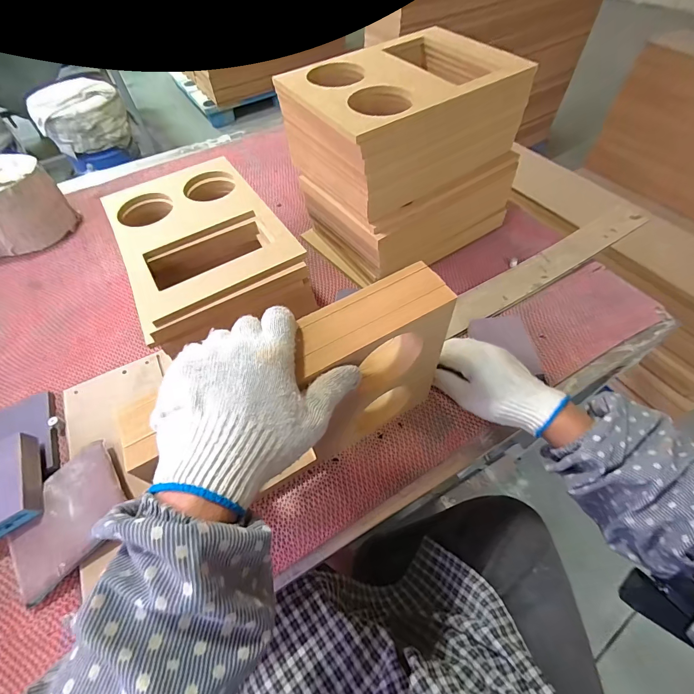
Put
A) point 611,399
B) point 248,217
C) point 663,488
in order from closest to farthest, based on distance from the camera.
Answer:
point 663,488, point 611,399, point 248,217

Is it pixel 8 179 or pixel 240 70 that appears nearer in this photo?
pixel 8 179

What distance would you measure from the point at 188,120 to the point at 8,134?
33.63 inches

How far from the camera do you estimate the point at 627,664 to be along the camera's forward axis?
79.8 cm

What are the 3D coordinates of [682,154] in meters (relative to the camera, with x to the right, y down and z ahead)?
(0.992, -0.570, 1.049)

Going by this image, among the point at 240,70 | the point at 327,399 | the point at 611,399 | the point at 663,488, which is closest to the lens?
the point at 327,399

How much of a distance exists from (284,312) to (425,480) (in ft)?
0.849

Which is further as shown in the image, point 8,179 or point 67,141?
point 67,141

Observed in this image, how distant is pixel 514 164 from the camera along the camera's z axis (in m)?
0.541

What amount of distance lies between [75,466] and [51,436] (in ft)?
0.248

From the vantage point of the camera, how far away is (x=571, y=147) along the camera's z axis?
158.0 cm

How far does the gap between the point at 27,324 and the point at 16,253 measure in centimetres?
18.7

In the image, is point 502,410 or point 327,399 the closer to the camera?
point 327,399

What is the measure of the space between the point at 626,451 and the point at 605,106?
64.09 inches

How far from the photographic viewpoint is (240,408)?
0.741 feet

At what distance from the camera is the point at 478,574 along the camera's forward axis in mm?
482

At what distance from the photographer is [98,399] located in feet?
1.567

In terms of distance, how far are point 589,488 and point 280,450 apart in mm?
291

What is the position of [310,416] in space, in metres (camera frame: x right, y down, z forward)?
(-0.026, 0.049, 0.249)

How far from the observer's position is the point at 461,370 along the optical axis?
41.4 cm

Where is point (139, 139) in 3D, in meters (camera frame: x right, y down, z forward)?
(-1.088, -1.090, 1.863)

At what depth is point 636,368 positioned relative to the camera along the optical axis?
930 millimetres

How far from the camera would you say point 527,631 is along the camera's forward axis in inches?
16.60
